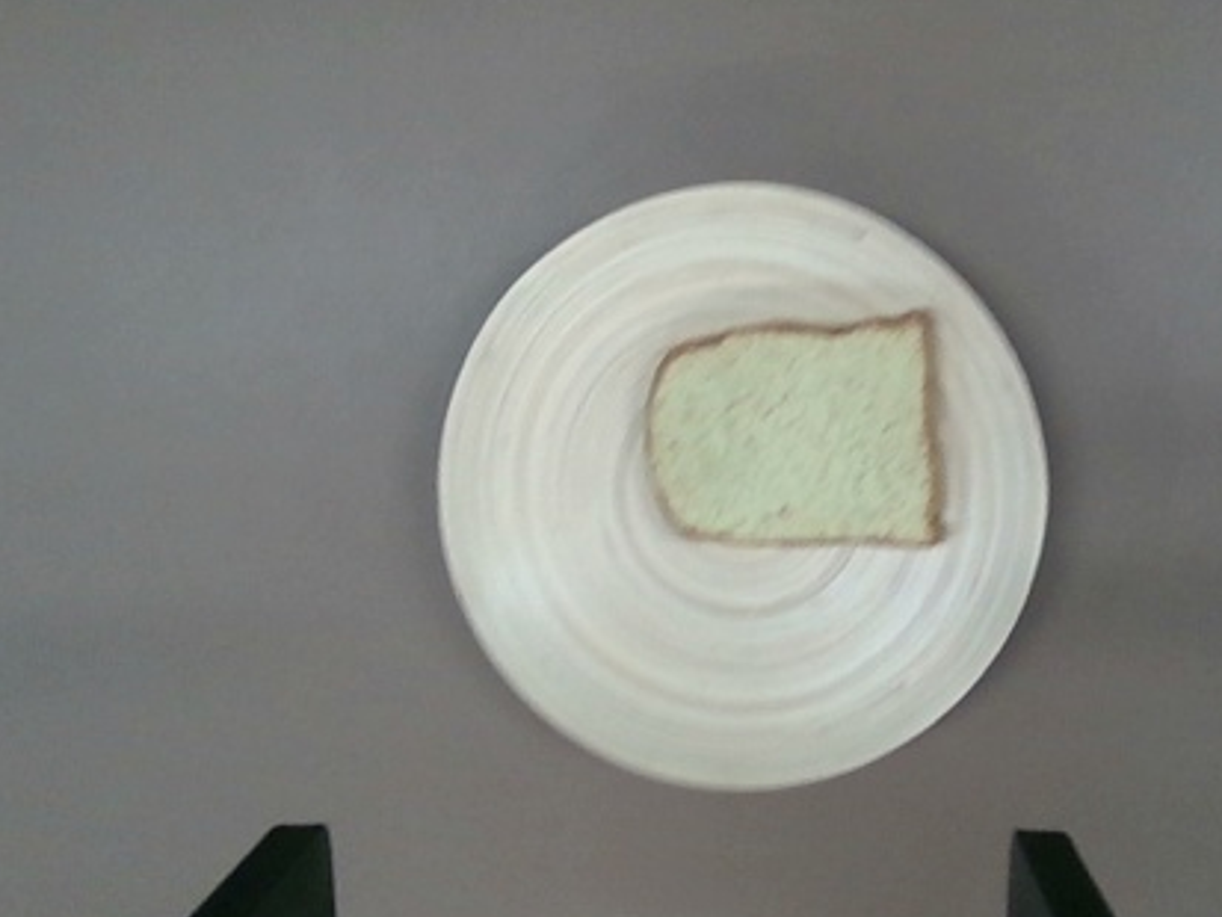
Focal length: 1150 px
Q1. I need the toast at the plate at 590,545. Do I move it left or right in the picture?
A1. Left.

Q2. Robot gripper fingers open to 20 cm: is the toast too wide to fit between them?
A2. No.

